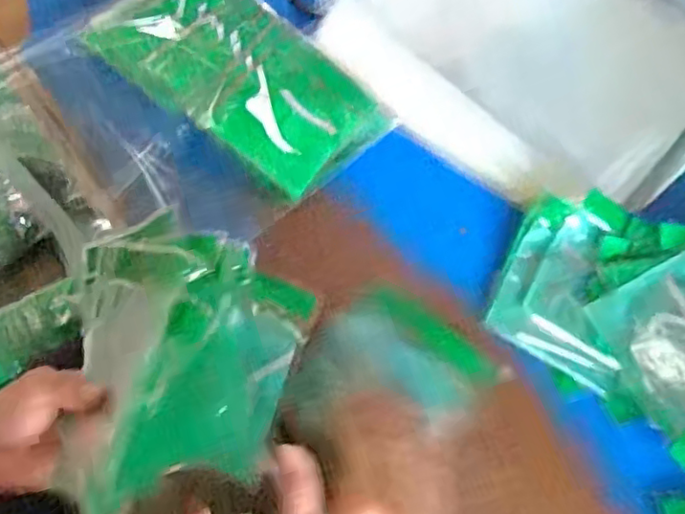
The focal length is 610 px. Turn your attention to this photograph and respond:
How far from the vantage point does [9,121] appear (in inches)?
21.35

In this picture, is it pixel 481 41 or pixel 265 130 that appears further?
pixel 481 41

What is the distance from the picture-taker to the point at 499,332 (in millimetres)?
510

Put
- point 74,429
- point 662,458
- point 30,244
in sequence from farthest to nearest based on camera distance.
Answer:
point 30,244 > point 662,458 > point 74,429

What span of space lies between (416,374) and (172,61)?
334 millimetres

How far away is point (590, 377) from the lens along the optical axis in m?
0.500

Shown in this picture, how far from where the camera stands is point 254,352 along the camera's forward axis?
0.405 metres

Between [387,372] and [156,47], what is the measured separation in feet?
1.138

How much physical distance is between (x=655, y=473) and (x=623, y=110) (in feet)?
1.288

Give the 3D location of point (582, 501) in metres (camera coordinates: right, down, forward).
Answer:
(0.159, 0.163, 0.467)

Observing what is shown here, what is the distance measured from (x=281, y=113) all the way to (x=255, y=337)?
0.212 meters

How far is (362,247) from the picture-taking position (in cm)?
51.2

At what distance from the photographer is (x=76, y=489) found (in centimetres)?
39.5

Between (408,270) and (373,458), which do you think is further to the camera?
(408,270)

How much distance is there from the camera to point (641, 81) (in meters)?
0.693

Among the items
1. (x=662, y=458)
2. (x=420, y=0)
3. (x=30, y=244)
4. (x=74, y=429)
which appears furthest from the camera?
(x=30, y=244)

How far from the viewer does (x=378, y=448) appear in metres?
0.408

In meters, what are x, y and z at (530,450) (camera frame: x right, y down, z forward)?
(0.129, 0.133, 0.476)

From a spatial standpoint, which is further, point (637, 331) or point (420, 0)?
point (420, 0)

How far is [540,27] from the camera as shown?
0.742 metres

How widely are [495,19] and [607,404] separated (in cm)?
47.9

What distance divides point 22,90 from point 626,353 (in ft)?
1.837

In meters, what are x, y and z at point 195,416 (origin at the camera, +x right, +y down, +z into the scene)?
(-0.093, 0.098, 0.384)
